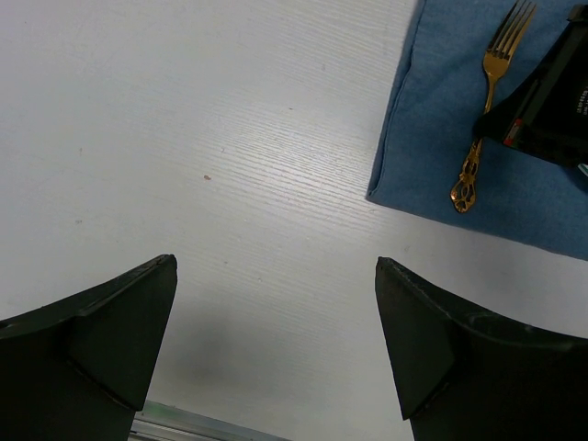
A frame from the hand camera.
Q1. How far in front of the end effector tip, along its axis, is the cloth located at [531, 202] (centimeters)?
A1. 16.1 cm

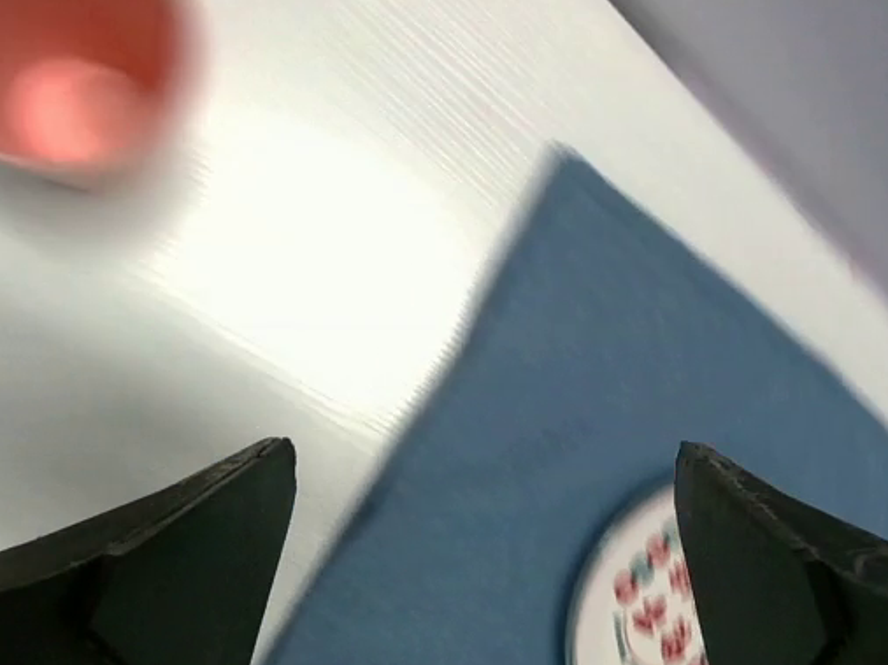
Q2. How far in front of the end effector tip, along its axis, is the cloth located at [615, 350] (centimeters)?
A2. 21.0 cm

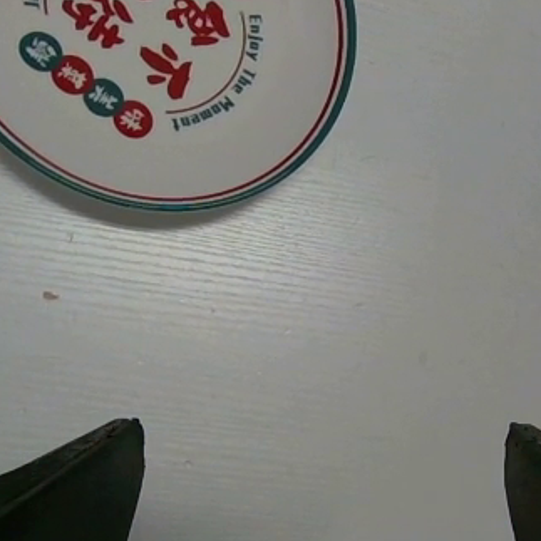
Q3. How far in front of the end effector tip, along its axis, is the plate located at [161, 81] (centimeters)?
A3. 23.3 cm

